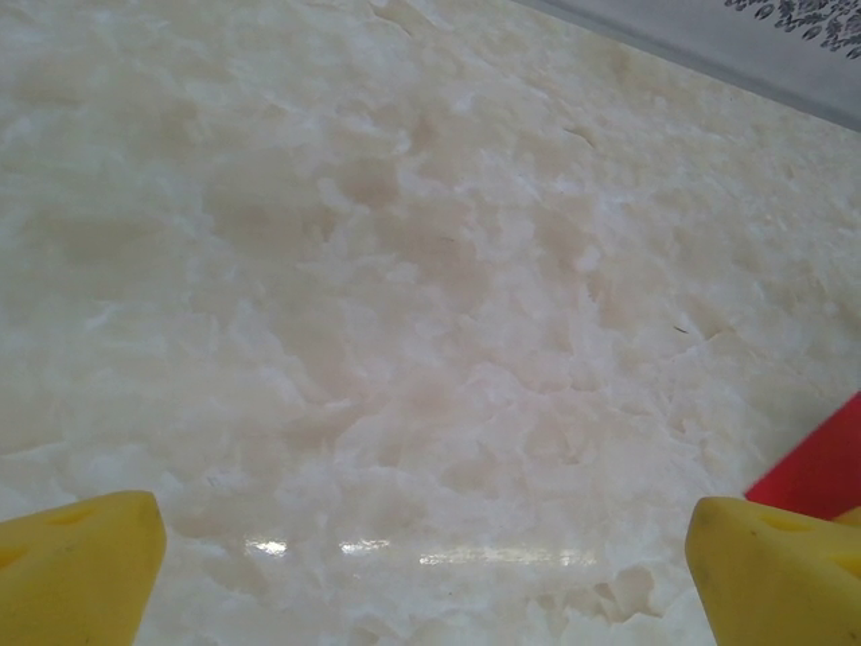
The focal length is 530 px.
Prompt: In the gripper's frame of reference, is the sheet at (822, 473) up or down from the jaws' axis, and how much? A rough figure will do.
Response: Down 5 inches.

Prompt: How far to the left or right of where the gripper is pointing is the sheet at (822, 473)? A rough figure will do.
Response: Right 9 inches.

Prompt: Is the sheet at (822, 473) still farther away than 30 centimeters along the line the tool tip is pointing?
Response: No.

